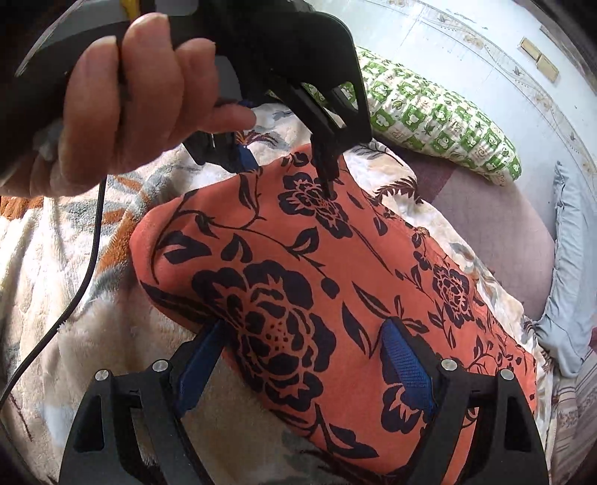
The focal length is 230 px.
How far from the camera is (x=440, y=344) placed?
0.512 feet

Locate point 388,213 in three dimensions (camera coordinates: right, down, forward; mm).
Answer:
(100, -49, 254)

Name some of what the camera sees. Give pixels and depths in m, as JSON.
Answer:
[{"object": "green-and-white patterned pillow", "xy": [440, 123], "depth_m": 0.315}]

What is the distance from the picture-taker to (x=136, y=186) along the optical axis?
162mm

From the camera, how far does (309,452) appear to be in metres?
0.102

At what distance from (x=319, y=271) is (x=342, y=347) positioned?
0.044 m

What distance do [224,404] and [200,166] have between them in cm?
21.5

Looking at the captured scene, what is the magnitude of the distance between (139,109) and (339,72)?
0.321ft

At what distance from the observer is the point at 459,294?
0.213m

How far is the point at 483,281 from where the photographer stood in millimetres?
355

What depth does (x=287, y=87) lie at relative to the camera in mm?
96

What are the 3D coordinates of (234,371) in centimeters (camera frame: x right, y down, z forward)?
(-3.8, 6.5, 11.4)

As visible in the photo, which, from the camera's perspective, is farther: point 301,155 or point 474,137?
point 474,137

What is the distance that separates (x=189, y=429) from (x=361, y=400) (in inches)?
3.53

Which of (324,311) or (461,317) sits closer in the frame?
(324,311)

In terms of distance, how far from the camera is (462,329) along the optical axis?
7.25 inches

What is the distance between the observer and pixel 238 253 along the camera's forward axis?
11.6cm

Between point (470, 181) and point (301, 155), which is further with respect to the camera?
point (470, 181)
